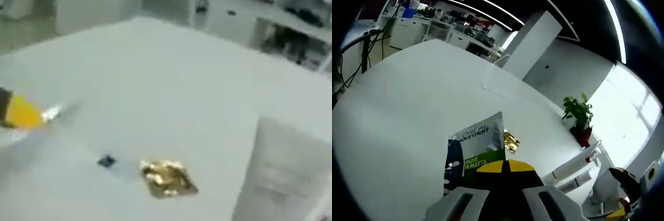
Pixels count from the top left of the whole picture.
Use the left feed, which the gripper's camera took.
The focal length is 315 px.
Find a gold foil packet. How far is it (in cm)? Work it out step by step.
Location: (166, 177)
Opposite edges: (144, 179), (192, 179)
Apparent size = 192 - 144 = 48 px
Real size ~ 6.4 cm
Distance from the camera = focal length * real size / apparent size = 315 * 6.4 / 48 = 42.0 cm
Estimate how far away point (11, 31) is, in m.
2.99
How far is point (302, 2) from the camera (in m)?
3.15
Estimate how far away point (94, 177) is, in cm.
38.9
